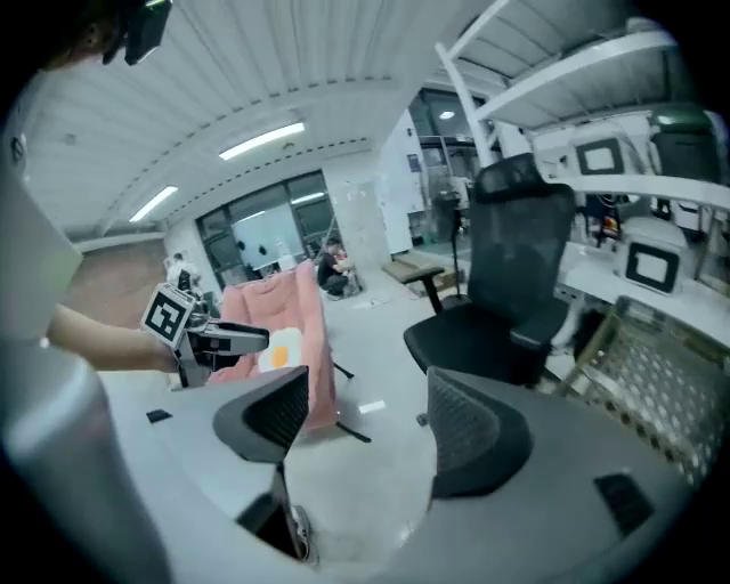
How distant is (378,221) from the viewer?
3347 mm

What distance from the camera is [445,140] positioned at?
359.5 cm

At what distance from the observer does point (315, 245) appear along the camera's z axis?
396.2cm

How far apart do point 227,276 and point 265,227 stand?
163.9 cm

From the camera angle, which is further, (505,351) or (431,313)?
(431,313)

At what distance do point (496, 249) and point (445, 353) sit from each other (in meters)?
0.50

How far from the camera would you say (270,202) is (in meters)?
3.51

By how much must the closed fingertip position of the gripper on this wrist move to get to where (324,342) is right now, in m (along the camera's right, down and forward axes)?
(-0.160, 0.174, 0.576)

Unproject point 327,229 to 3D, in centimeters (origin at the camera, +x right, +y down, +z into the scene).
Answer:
(-88.2, -137.0, 392.6)

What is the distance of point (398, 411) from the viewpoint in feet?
2.74

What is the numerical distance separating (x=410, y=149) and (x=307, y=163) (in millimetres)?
2368

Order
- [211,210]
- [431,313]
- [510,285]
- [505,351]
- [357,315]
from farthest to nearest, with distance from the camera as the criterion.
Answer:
1. [211,210]
2. [357,315]
3. [431,313]
4. [510,285]
5. [505,351]

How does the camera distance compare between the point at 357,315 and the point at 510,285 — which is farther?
the point at 357,315

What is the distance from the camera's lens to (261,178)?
10.014ft

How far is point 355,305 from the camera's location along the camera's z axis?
2.30 m

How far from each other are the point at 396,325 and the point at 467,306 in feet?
2.86

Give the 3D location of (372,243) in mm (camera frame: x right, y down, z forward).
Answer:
(148, -904, 3466)

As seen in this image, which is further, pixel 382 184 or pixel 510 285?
pixel 382 184

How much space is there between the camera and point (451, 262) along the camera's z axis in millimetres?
2234

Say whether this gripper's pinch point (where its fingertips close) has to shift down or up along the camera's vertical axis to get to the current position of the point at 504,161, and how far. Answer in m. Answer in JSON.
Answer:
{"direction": "up", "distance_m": 0.558}

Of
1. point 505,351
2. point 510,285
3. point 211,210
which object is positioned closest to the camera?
point 505,351

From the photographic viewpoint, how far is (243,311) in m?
0.91

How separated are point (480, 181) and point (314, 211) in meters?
3.81

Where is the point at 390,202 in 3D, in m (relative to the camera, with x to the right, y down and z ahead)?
(0.527, -1.765, 3.343)

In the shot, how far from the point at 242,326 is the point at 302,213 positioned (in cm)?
408.7

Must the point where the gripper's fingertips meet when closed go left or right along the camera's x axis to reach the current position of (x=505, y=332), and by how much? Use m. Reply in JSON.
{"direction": "right", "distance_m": 0.576}

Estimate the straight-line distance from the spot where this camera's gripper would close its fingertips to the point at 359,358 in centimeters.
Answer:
132.7
